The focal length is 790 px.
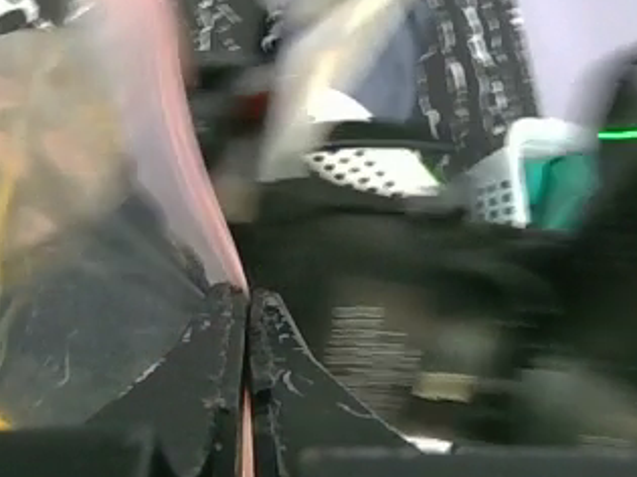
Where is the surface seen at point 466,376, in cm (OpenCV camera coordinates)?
(3.0, 2.8, 16.7)

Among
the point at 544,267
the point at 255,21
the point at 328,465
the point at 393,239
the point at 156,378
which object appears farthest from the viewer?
the point at 255,21

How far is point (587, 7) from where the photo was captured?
0.885m

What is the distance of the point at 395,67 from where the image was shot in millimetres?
663

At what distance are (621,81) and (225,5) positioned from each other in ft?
1.571

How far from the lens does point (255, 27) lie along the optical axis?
1.924 feet

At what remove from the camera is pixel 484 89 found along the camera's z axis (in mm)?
807

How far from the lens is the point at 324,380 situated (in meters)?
0.096

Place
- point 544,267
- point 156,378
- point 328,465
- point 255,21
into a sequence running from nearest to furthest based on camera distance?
point 328,465
point 156,378
point 544,267
point 255,21

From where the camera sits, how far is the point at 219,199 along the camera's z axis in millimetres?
159

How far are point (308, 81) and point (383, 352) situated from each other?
0.059m

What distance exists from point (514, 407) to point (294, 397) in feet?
0.291

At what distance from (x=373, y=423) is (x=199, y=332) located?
37 mm

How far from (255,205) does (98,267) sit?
0.039m

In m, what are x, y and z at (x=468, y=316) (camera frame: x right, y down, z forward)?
(0.031, 0.016, 0.167)

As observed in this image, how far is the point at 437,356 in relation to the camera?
16.7 cm

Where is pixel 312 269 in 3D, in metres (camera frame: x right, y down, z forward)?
(-0.002, 0.007, 0.172)

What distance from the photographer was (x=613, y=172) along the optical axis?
127 mm

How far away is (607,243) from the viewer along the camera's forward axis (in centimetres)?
13.5

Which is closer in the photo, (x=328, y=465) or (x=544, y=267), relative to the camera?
(x=328, y=465)

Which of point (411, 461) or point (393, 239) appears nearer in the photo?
point (411, 461)

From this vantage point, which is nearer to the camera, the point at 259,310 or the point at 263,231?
the point at 259,310

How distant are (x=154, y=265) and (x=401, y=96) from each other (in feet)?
1.726
